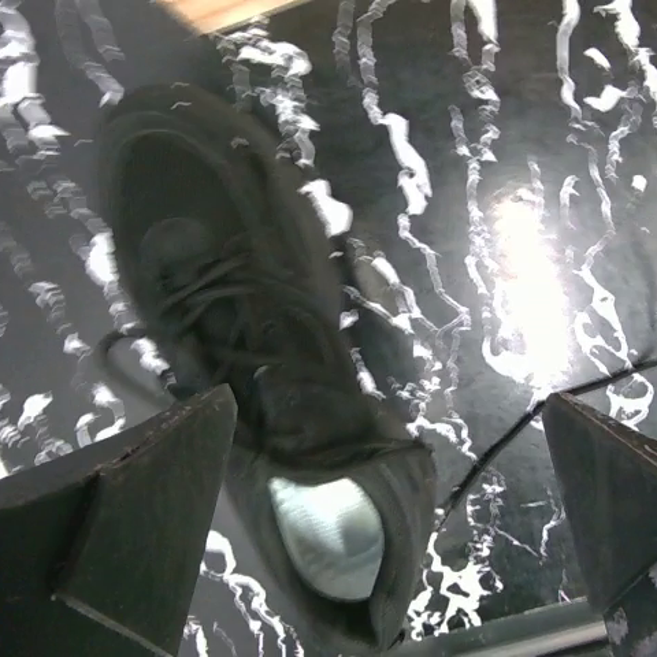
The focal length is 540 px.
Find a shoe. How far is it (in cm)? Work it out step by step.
Position in the image: (222, 249)
Endpoints: (145, 90), (401, 630)
Size in the image = sqrt((401 - 145)^2 + (630 - 90)^2) = 598 px
Real size ≈ 25.8 cm
Distance from the camera = focal length * real size / size in the image = 540 * 25.8 / 598 = 23.3 cm
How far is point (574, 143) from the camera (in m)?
0.283
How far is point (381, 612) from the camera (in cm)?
22.5
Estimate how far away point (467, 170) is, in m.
0.285
